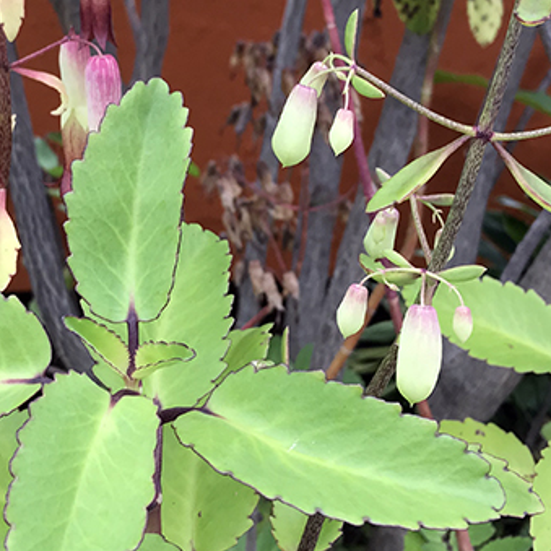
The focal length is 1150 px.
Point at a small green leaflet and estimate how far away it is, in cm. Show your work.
Position in the image: (337, 452)
Edges: (181, 416), (499, 501)
Span in the image = √((499 - 181)² + (501 - 416)²) = 329 px
Physical span ≈ 8.3 cm
Depth = focal length · physical span / span in the image = 1150 · 8.3 / 329 = 29.0 cm
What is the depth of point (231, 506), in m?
0.365
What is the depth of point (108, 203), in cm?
32.4
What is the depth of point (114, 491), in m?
0.282
